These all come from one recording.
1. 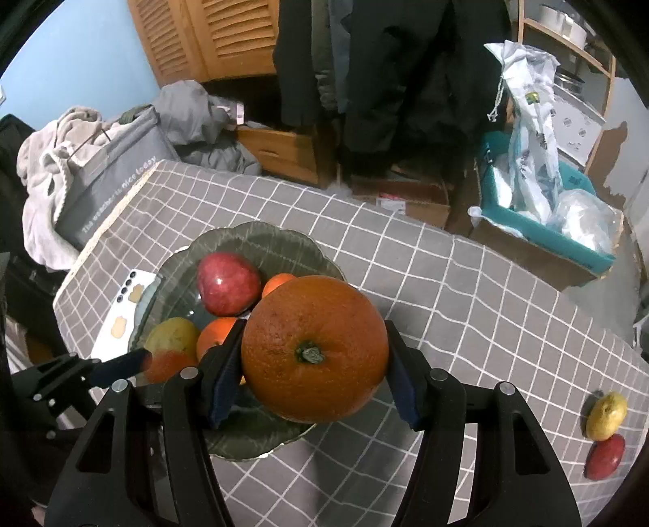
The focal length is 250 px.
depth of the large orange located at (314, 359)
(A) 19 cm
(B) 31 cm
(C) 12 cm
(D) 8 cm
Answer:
(D)
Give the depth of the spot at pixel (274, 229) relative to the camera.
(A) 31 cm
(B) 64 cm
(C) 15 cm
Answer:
(A)
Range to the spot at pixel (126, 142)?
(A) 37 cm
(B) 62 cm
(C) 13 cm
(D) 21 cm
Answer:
(A)
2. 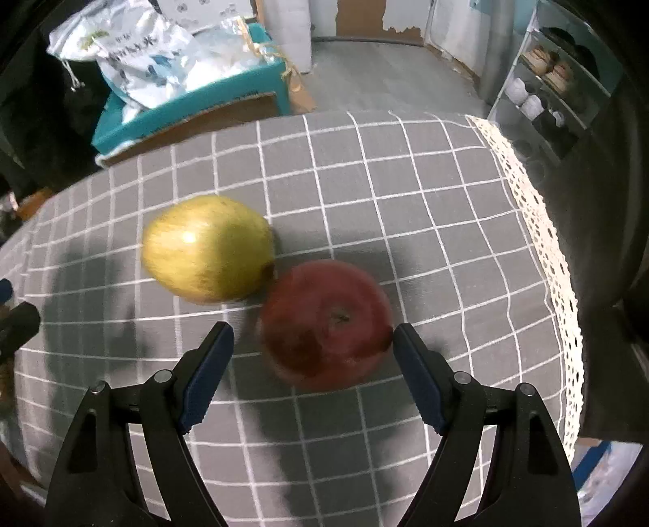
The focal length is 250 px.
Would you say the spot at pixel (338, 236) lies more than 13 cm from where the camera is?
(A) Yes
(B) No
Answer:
(A)
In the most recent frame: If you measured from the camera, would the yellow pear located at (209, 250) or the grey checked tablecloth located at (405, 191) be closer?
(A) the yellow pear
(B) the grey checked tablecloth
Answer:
(A)
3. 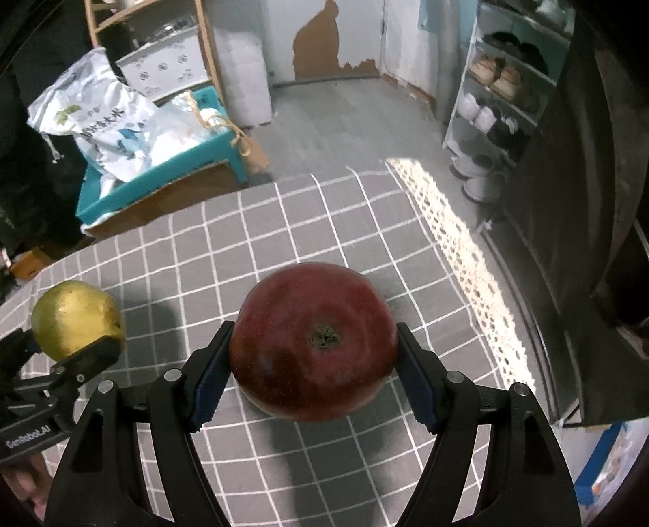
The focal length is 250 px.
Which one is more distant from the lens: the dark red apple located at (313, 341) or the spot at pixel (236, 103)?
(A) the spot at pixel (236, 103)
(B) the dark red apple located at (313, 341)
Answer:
(A)
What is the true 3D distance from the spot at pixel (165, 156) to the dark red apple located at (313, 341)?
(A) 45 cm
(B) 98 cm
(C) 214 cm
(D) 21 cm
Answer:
(A)
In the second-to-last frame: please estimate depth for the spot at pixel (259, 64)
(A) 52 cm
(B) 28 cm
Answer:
(B)
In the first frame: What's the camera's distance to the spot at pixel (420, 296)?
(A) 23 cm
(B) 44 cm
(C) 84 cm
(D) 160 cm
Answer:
(A)
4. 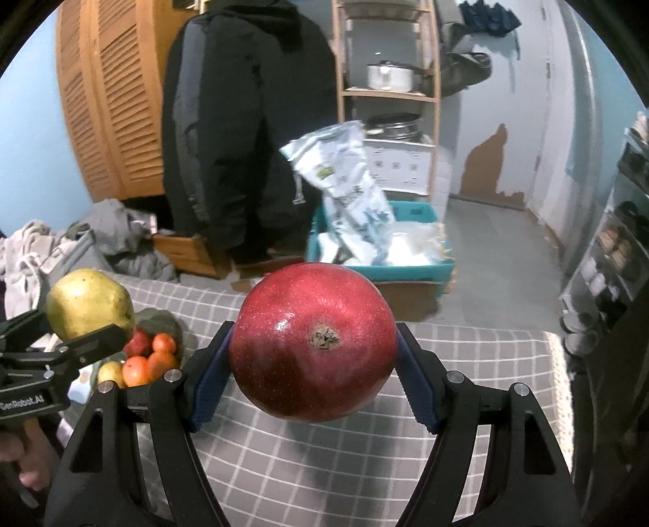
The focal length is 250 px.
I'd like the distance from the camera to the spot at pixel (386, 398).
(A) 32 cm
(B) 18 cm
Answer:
(A)
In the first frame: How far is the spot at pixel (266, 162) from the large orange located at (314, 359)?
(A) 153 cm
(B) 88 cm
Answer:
(B)
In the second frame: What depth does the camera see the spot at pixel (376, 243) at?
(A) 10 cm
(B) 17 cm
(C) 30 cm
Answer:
(B)
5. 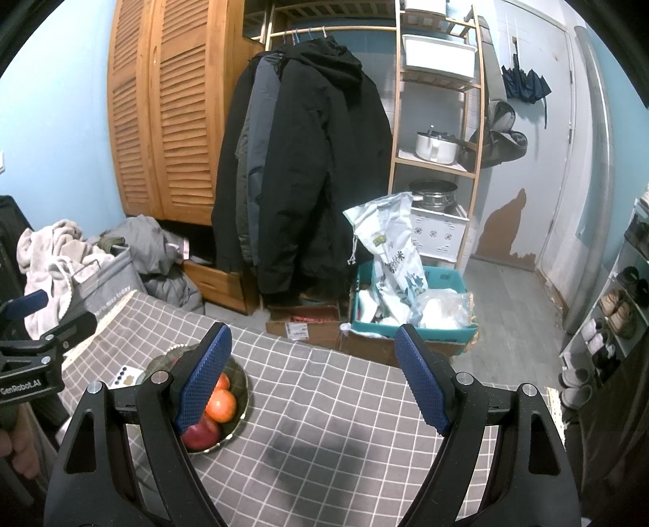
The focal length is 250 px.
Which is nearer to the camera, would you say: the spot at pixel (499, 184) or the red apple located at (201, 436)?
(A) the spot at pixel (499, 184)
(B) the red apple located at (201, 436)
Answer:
(B)
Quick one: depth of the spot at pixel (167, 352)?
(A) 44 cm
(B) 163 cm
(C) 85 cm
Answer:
(A)
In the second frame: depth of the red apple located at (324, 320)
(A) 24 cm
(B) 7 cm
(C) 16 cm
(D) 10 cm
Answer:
(D)
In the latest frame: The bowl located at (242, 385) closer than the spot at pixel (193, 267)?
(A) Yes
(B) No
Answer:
(A)
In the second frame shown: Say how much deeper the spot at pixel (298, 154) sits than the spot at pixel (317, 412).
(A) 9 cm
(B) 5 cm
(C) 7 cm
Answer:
(B)
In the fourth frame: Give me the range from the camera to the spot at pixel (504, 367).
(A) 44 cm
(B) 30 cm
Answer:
(B)
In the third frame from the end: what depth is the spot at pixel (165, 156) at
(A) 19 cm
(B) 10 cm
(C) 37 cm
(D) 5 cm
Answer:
(C)
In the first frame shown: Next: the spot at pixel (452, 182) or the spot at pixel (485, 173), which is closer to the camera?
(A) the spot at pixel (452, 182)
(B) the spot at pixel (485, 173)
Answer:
(B)
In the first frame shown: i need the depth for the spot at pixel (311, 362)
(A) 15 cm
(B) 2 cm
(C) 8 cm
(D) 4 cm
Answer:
(C)
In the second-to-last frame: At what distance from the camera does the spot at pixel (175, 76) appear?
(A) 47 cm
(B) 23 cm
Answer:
(A)
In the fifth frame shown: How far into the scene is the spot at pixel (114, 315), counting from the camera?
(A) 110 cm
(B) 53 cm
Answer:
(B)
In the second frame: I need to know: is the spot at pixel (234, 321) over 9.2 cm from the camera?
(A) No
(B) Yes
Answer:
(B)
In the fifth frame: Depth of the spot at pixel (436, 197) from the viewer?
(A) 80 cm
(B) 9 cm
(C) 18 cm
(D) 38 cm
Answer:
(A)
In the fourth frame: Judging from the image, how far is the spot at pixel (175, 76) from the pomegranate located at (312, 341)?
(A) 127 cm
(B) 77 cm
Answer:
(B)
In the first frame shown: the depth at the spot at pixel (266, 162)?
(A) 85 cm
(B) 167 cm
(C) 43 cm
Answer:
(A)
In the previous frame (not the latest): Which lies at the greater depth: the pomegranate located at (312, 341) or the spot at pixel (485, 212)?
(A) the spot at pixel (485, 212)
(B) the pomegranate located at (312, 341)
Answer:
(A)
